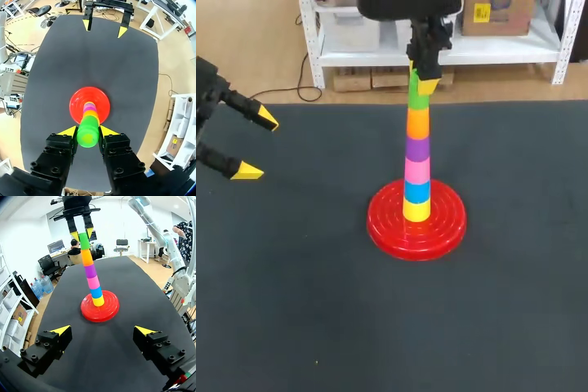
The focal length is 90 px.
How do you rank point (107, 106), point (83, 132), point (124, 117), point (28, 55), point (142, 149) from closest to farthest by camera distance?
1. point (83, 132)
2. point (107, 106)
3. point (124, 117)
4. point (28, 55)
5. point (142, 149)

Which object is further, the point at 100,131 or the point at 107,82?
the point at 107,82

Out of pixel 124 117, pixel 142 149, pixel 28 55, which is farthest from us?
pixel 142 149

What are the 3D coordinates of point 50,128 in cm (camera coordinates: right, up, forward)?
(-22.6, -14.9, 37.3)

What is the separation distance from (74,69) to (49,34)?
296 millimetres

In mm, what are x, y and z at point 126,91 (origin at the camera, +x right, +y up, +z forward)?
(129, 30, 394)

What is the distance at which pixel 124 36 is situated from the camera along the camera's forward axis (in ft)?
1.30

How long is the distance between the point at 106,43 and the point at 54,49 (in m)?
0.27

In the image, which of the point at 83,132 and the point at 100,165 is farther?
the point at 100,165

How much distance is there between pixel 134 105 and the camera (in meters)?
0.40

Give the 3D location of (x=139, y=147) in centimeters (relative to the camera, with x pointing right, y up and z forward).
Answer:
(22.9, -27.2, 40.0)

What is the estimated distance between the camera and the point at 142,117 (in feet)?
1.31

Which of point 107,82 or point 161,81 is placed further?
point 161,81

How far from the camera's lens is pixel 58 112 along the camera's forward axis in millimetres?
375

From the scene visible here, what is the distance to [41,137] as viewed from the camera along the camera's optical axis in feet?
1.22

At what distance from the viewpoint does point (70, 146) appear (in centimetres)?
7.5

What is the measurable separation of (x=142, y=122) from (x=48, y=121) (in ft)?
1.50

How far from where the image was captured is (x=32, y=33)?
40.31 inches

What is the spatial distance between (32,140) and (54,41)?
0.56m

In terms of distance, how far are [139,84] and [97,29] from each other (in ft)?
1.19

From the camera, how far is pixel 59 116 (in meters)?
0.38

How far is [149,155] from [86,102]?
1.61 meters

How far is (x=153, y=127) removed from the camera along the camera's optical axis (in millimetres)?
1137
